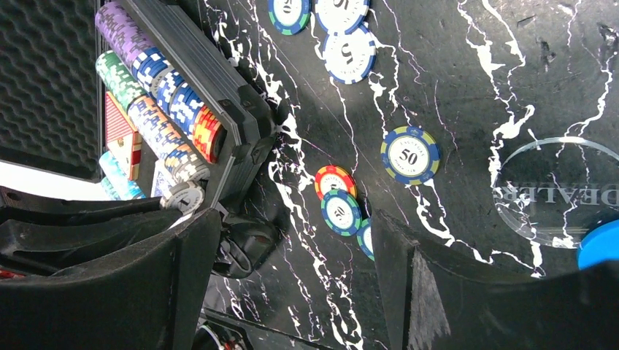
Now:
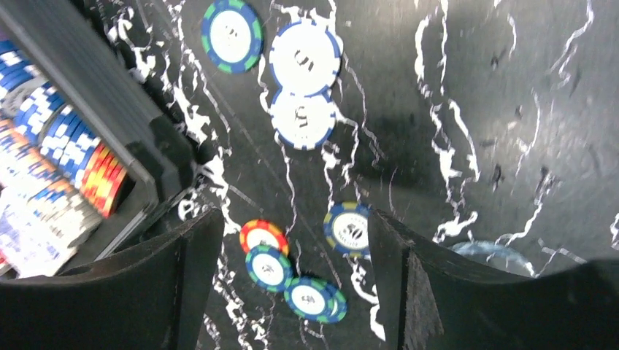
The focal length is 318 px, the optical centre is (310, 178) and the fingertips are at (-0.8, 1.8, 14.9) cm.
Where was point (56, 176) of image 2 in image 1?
[182, 141]
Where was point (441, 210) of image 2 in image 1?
[493, 112]
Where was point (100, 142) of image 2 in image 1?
[204, 104]
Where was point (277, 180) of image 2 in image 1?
[338, 122]
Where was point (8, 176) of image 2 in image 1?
[154, 143]
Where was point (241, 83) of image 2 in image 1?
[300, 42]
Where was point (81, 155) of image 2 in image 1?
[191, 113]
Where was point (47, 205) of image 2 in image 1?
[176, 161]
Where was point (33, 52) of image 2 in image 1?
[166, 49]
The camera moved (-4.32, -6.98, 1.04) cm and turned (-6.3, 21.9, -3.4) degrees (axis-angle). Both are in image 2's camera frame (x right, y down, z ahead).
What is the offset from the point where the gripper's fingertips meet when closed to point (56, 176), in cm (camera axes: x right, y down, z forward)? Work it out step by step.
In image 1: (182, 141)
Lens distortion: small
Corrected for the turn = (182, 141) rotated by (6.3, -21.9, 3.4) degrees = (3, 74)
Disparity in y = 74 - 176 = -102 px
Pixels from centre = 74 - 178 = -104 px
Depth = (focal length * move down - pixels from centre * move ahead) / disparity = (318 * (-6.98) - (-104) * 1.04) / (-102) = (-2219.64 - (-108.16)) / (-102) = -2111.48 / (-102) = 20.7 cm
Right of the camera ~ -16.8 cm
Down from the camera ~ -0.1 cm
Offset = (right, down, depth) - fingertips = (-16.8, -0.1, 20.7) - (-0.8, 1.8, 14.9) = (-16.0, -1.9, 5.8) cm
Would the fingertips close on that exact spot? no
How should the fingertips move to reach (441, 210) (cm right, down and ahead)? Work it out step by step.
In image 1: (493, 112)
Lens distortion: small
Corrected for the turn = (493, 112) rotated by (6.3, -21.9, 3.4) degrees = (361, 92)
Disparity in y = 92 - 210 = -118 px
Pixels from centre = 92 - 178 = -86 px
Depth = (focal length * move down - pixels from centre * move ahead) / disparity = (318 * (-6.98) - (-86) * 1.04) / (-118) = (-2219.64 - (-89.44)) / (-118) = -2130.2 / (-118) = 18.1 cm
Right of the camera = (x - centre x) * depth / focal length = (441 - 310) * 18.1 / 318 = 7.5 cm
Down from the camera = (y - centre y) * depth / focal length = (210 - 178) * 18.1 / 318 = 1.8 cm
Offset = (right, down, depth) - fingertips = (7.5, 1.8, 18.1) - (-0.8, 1.8, 14.9) = (8.3, 0.0, 3.2) cm
Would the fingertips close on that exact spot? no
